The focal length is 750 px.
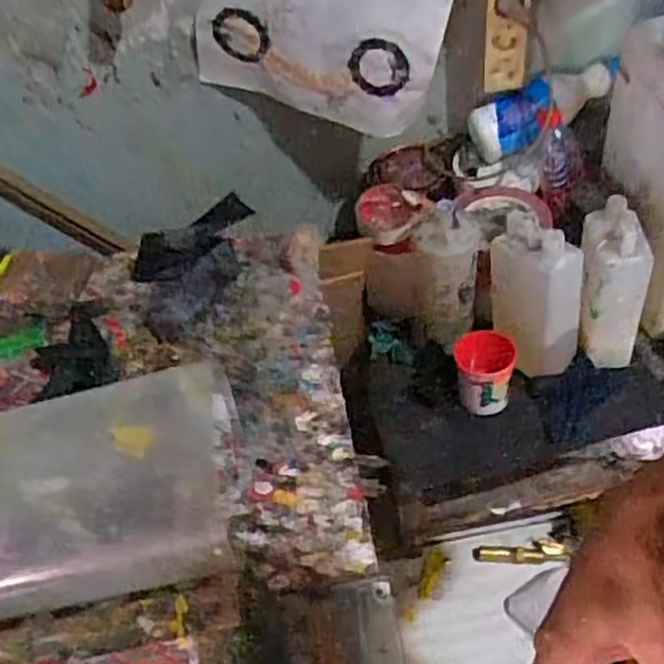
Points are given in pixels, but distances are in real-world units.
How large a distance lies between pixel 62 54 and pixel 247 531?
64.0cm

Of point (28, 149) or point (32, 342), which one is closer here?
point (32, 342)

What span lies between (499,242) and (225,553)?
50.3cm

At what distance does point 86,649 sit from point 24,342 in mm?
325

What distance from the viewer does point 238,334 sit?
0.69m

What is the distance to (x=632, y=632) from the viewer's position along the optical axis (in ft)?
1.18

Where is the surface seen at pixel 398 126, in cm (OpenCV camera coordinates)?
(8.4, -25.3, 92.9)

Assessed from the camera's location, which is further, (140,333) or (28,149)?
(28,149)

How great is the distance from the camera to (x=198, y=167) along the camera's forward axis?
105.8 cm

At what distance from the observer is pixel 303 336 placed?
66.7 cm

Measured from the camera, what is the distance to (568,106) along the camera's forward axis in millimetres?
1018

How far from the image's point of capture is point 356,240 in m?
0.87

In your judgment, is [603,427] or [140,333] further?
[603,427]

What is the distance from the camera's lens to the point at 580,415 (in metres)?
0.94

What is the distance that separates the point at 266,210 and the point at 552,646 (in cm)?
86.8

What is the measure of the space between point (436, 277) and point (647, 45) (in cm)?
35.1

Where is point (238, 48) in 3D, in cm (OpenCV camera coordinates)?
(-10.9, -33.3, 89.7)

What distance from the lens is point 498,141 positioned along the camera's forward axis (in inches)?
40.06

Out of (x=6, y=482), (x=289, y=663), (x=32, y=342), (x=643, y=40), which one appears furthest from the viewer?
(x=643, y=40)

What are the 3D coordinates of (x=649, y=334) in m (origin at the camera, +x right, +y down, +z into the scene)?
(0.409, 0.004, 0.940)

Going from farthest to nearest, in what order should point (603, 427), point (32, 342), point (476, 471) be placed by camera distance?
point (476, 471)
point (603, 427)
point (32, 342)

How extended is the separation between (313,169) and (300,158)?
2.6 centimetres

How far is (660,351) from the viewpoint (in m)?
0.93
